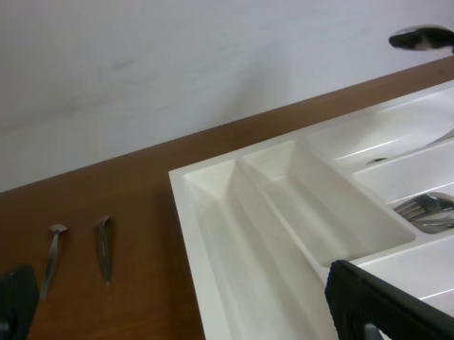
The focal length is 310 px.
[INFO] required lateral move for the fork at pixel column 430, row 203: right
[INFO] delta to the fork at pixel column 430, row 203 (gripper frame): 24.0 cm right / 8.6 cm down / 18.2 cm forward
